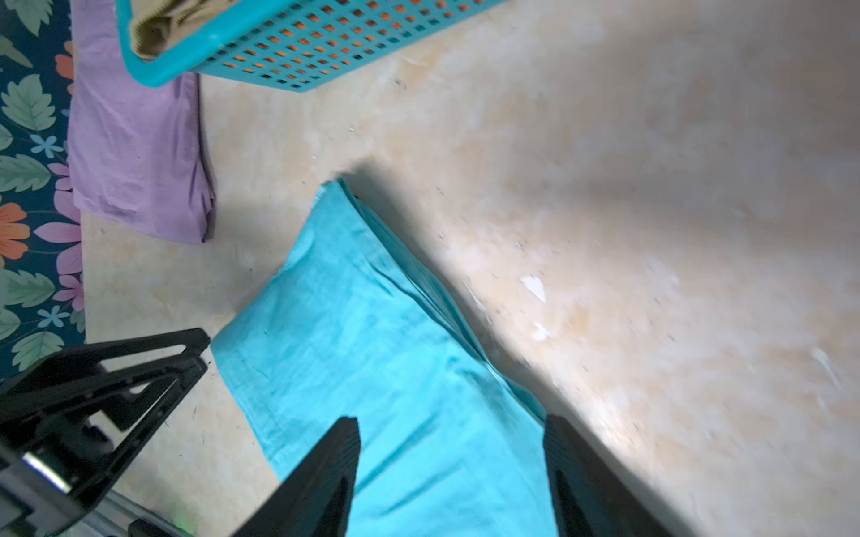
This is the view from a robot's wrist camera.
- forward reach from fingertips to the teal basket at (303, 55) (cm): 17.3
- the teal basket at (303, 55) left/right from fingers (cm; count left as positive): 9.0
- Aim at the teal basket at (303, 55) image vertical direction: up
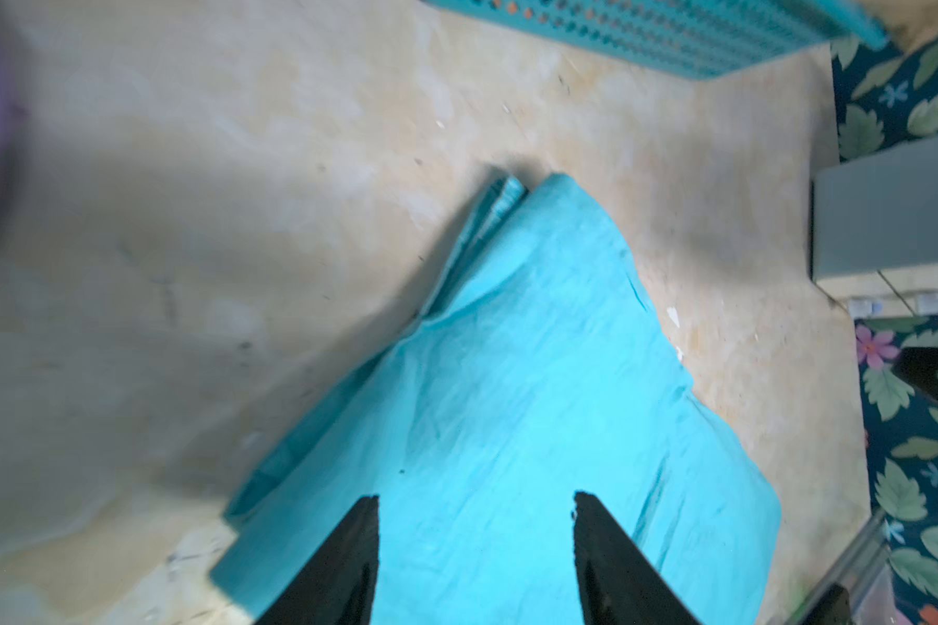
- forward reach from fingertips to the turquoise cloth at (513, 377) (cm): 6.3
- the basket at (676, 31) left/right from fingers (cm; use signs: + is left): -11.7
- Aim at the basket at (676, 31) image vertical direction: up
